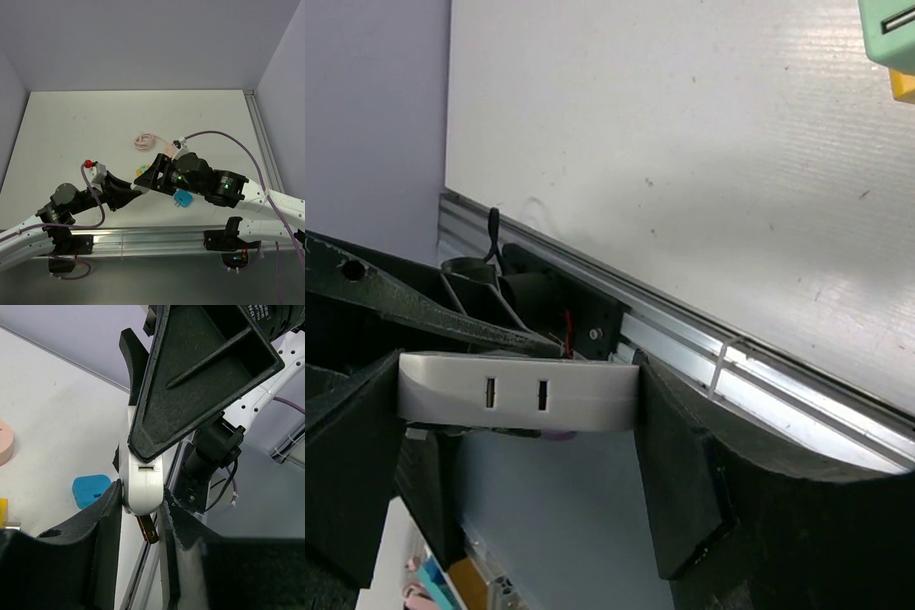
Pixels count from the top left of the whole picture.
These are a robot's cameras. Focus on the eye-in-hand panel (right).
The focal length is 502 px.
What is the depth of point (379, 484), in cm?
12.8
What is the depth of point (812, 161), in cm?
30.4
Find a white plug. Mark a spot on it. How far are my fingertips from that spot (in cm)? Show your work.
Where the fingertips would meet: pixel (519, 365), depth ≈ 14.9 cm
White plug: pixel (592, 394), depth ≈ 12.4 cm
Forward = object depth - fingertip depth = 12.4 - 14.9 = -2.5 cm
Right of the fingertips ≈ 1.9 cm
Down from the fingertips ≈ 0.4 cm
Total distance = √(forward² + right² + down²) = √((-2.5)² + 1.9² + 0.4²) = 3.2 cm
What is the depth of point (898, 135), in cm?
26.6
